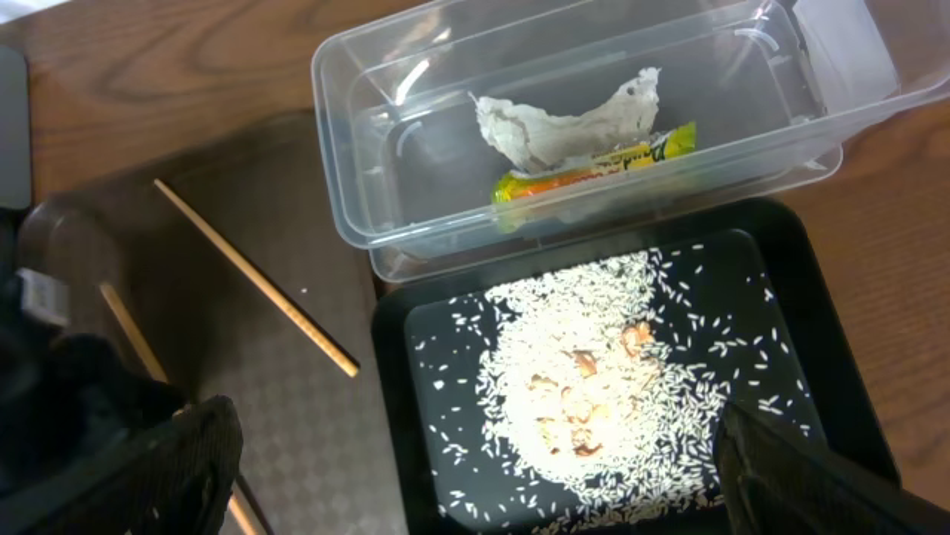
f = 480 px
For the jaws to reach the white tissue @ [539, 138], they need to travel 5 cm to the right, 1 cm up and 26 cm forward.
In the pointing direction, the distance still to close between the jaws and the black rectangular tray @ [766, 223] is 22 cm.
Measured against the claw, the black rectangular tray @ [766, 223] lies right.
